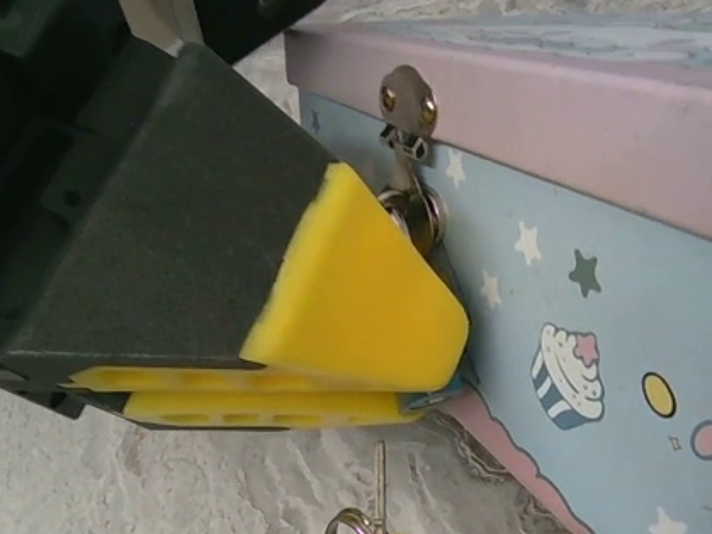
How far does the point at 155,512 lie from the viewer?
0.786 feet

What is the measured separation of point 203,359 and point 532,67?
63 mm

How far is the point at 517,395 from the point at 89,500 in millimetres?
204

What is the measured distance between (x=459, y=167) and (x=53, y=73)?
0.069 m

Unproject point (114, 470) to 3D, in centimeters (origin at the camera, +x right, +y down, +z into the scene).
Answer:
(-9.8, 8.3, 26.5)

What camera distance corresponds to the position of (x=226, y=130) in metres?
0.108

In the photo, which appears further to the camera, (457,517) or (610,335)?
(457,517)

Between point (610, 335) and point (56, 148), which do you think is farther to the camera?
point (56, 148)

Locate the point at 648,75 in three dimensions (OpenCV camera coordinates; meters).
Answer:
(0.034, -0.022, 0.079)

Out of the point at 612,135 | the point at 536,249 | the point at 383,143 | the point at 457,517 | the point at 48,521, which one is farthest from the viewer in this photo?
the point at 48,521

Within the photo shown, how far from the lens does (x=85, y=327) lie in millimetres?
95

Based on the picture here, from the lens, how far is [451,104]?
0.116 m

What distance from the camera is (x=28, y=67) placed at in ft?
0.344

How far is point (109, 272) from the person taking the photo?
3.88 inches

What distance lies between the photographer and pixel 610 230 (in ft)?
0.303

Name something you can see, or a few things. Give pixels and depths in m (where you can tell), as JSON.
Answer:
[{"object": "hasp", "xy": [408, 99], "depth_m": 0.126}, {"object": "tin", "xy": [641, 323], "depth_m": 0.090}, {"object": "small ring", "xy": [354, 524]}, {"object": "key", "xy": [381, 480]}]

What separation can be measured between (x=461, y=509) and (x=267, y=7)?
148 millimetres

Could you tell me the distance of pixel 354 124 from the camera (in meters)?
0.153
